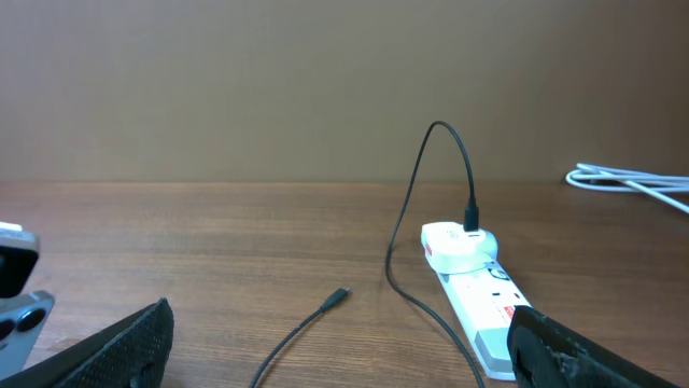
As seen from the camera, a string stretched from the gripper to the socket would run in which direction, left or right?
=> right
Of the two sideways gaps around the socket, is the gap to the left border the larger one?
=> yes
